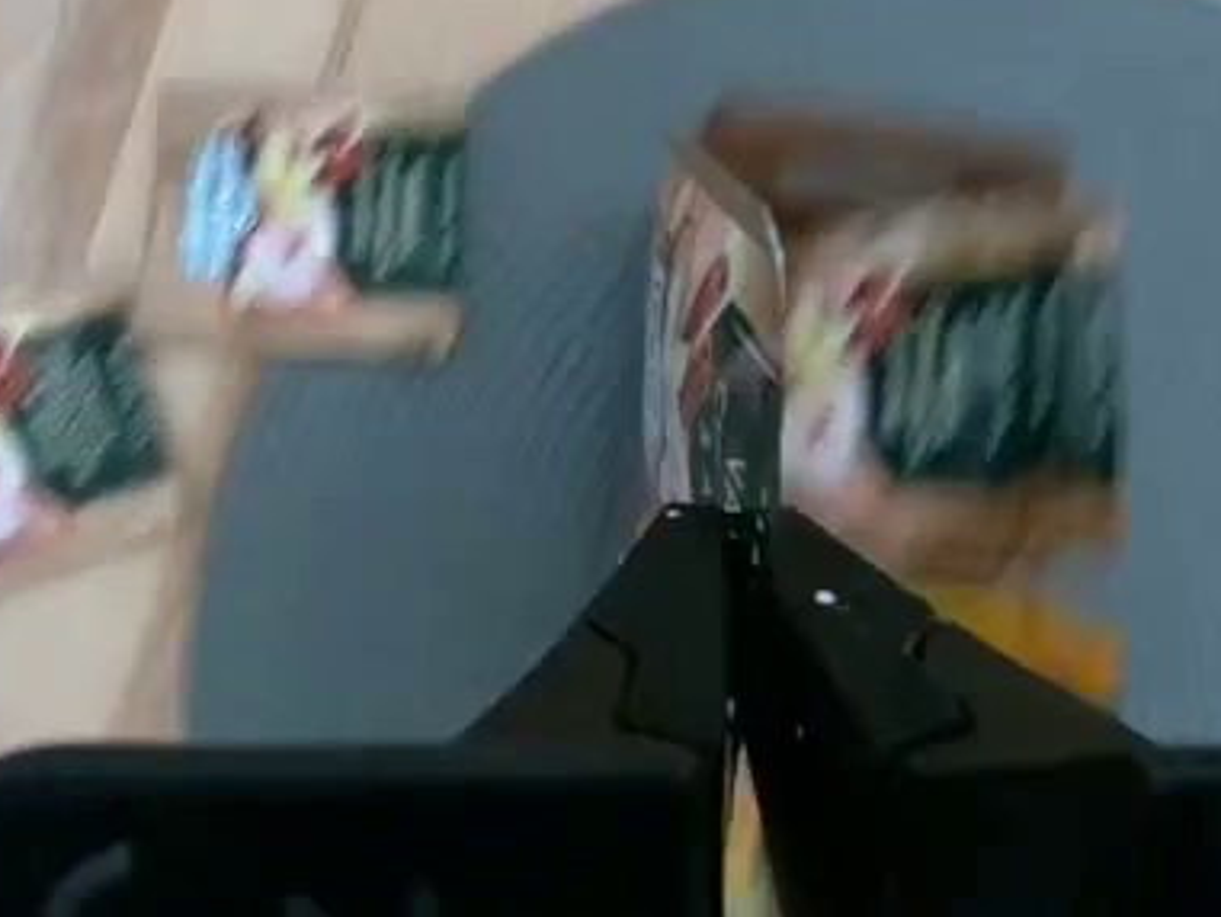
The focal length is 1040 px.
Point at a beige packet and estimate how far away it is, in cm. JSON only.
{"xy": [302, 264], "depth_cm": 24.2}
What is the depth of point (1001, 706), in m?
0.063
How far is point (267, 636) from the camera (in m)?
0.228
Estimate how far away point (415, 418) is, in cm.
23.9
